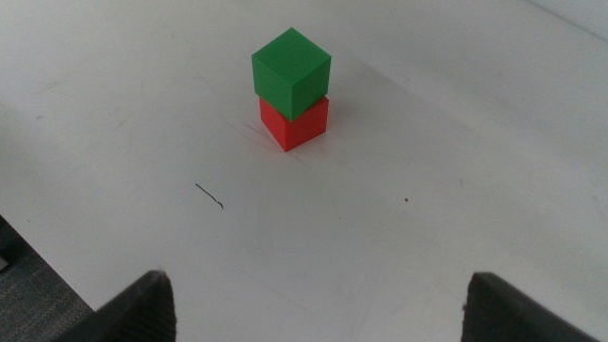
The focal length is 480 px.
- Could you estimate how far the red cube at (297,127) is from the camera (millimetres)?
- Depth: 458 mm.
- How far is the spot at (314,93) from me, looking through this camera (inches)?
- Looks like 17.2 in.
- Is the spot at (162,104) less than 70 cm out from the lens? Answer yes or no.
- Yes.
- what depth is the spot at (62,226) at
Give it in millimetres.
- Approximately 426 mm.
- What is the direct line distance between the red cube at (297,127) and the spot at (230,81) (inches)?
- I'd say 4.5 in.
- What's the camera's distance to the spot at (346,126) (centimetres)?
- Maybe 50.2 cm.
